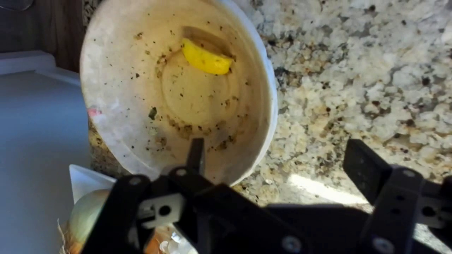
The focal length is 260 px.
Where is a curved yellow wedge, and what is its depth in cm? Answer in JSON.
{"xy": [206, 60], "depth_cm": 25.5}
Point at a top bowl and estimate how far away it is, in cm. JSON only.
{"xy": [194, 95], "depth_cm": 29.3}
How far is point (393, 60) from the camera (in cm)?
22.2
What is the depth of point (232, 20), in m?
0.203
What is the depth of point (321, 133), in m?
0.264
